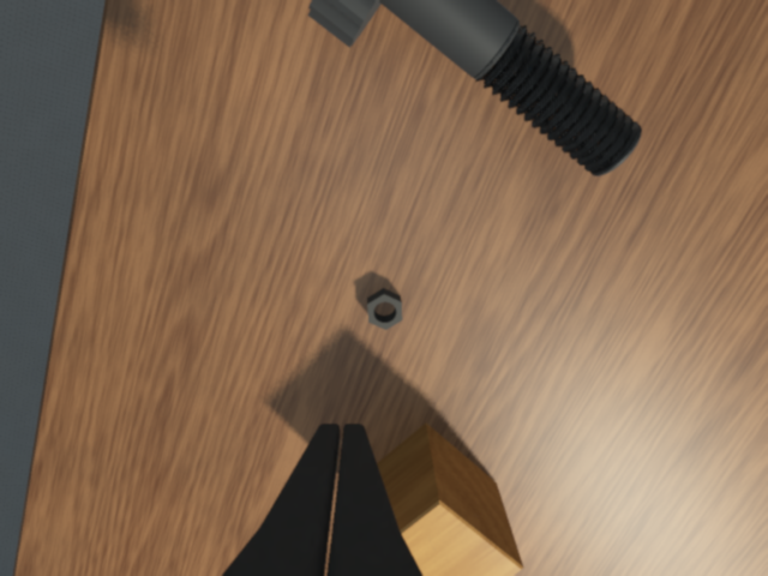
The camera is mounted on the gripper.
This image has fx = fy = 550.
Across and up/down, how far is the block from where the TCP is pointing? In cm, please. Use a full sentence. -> To aim the arm at the block, jog it 3.2 centimetres right and 6.2 centimetres down.
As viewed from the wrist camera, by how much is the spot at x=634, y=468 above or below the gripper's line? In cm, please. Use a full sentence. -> In gripper coordinates, the vertical delta from the gripper's pointing axis to the spot at x=634, y=468 is 8.6 centimetres down.
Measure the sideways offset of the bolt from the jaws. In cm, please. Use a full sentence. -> The TCP must translate sideways to align with the bolt, by 4.4 centimetres right.
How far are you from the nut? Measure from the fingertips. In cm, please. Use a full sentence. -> The Euclidean distance from the gripper fingertips to the nut is 8.3 centimetres.
